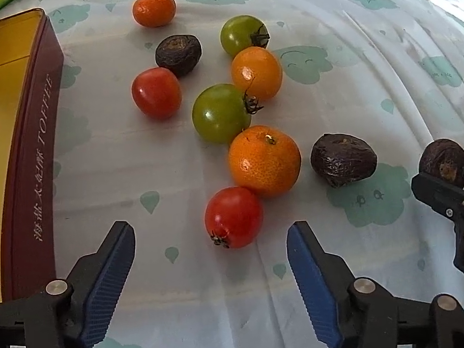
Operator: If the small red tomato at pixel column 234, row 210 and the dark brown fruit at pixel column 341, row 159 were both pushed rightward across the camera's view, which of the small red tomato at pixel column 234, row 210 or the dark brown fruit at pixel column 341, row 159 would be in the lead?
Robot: the dark brown fruit
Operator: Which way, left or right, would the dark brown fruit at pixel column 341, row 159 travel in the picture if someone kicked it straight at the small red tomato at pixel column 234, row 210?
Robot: left
